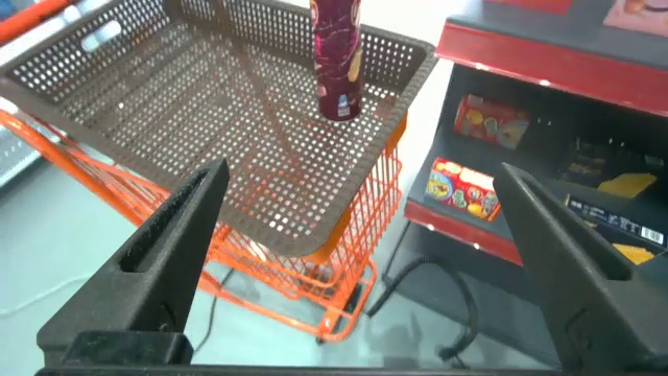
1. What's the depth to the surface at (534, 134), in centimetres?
Its depth is about 76 cm.
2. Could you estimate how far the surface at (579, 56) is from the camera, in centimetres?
37 cm from the camera.
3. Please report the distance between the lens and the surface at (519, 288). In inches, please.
Approximately 39 in.
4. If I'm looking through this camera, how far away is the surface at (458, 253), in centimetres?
It's 104 cm away.
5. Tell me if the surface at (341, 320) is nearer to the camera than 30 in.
No
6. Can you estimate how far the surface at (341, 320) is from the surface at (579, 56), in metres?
The distance is about 0.88 m.
